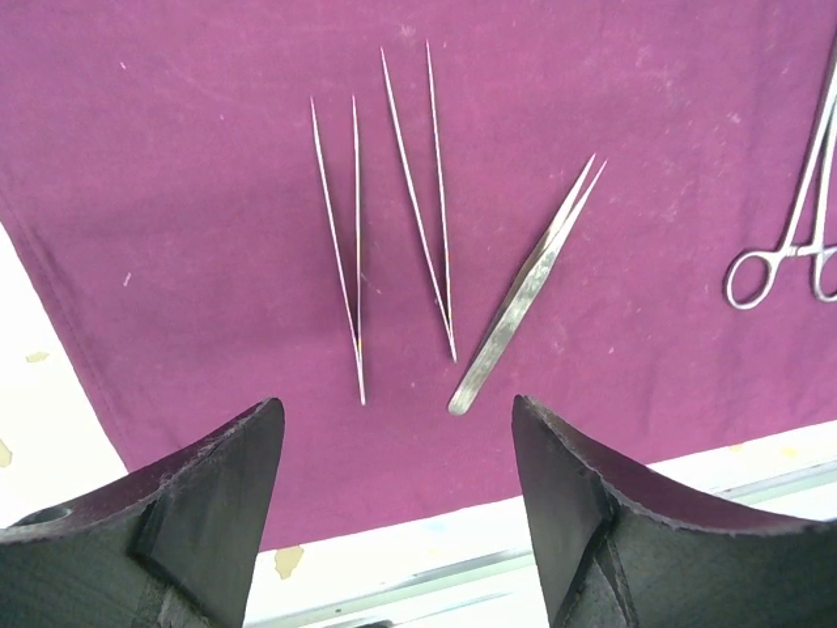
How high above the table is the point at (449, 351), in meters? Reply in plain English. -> The point at (449, 351) is 0.00 meters above the table.
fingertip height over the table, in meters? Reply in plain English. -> To bring its tips level with the table, the hand must descend 0.08 meters.
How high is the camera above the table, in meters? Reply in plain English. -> The camera is 0.21 meters above the table.
